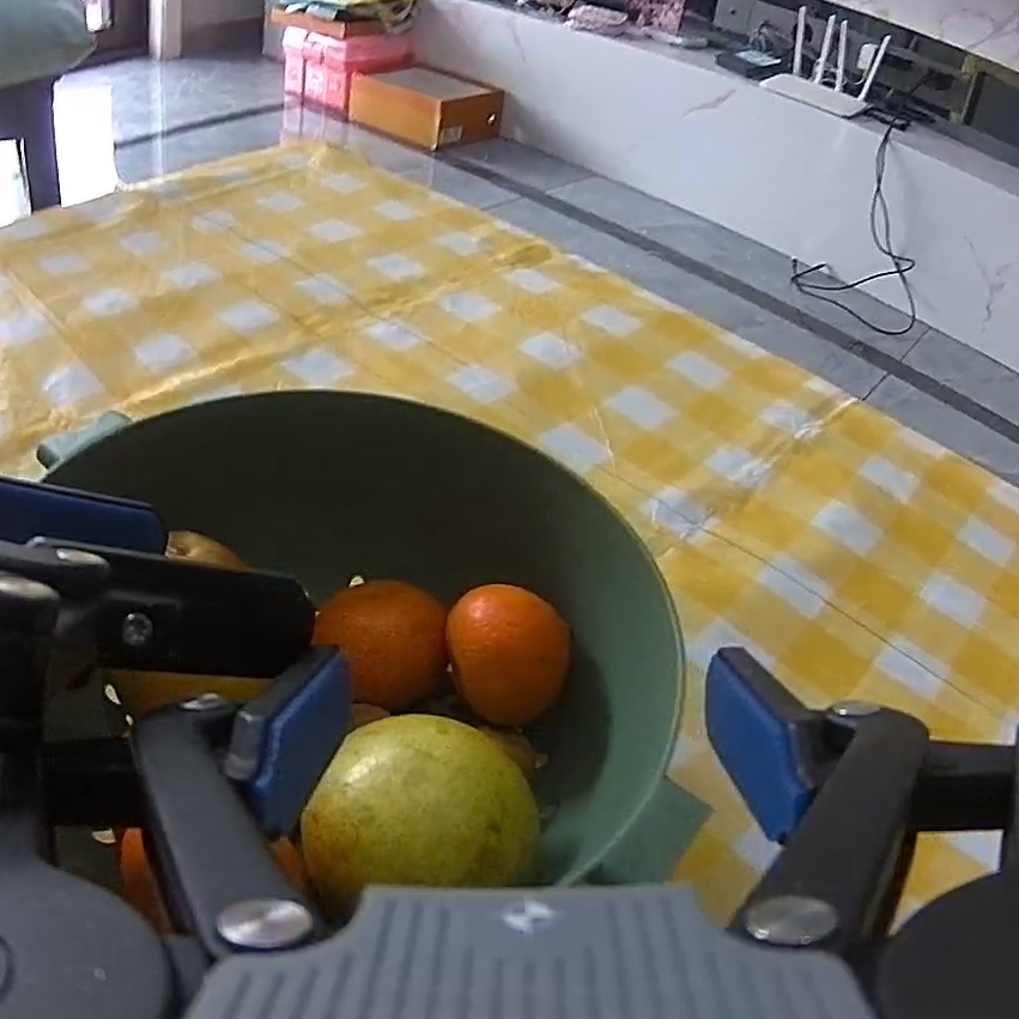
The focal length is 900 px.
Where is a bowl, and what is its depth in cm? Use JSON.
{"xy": [327, 490], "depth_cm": 30.7}
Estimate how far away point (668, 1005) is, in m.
0.046
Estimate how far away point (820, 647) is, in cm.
34.4
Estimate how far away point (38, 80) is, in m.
0.732
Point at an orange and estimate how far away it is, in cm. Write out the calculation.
Pixel: (507, 636)
Endpoints: (497, 584), (527, 723)
Size in the image = √((527 − 497)² + (723 − 584)²) = 142 px
Physical size ≈ 4.3 cm
Depth = focal length × physical size ÷ size in the image = 900 × 4.3 ÷ 142 = 27.3 cm
